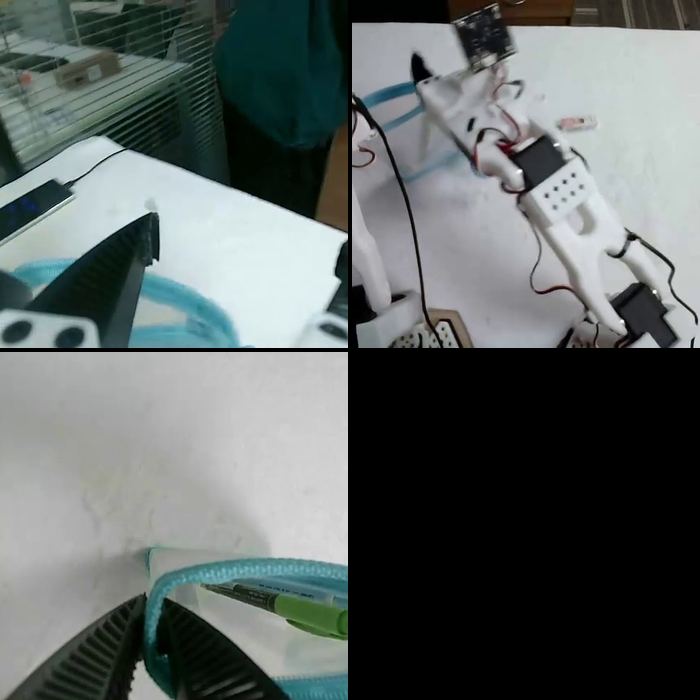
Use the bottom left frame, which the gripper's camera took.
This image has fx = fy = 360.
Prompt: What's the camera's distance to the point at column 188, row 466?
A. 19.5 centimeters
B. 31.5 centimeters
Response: B.

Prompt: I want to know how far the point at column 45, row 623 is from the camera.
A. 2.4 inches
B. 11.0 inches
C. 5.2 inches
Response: B.

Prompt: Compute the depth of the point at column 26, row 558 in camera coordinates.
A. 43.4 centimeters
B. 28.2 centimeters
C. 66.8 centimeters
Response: B.

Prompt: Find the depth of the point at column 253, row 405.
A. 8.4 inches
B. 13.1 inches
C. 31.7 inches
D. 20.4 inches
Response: B.

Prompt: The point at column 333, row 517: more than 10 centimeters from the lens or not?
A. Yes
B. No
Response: A.

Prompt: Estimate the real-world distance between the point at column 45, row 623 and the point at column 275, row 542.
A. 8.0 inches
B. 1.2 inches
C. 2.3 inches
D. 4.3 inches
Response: A.

